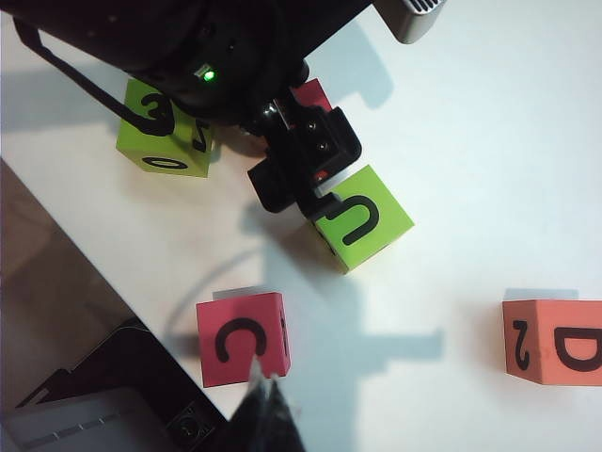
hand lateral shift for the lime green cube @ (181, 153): 8 cm left.
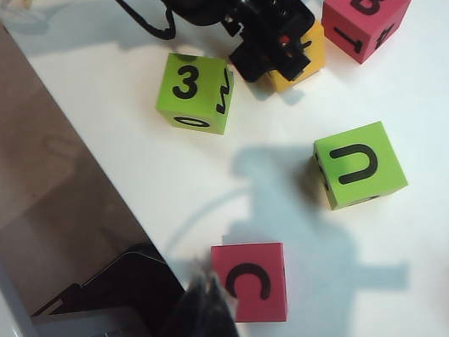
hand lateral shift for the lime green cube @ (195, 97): 3 cm left.
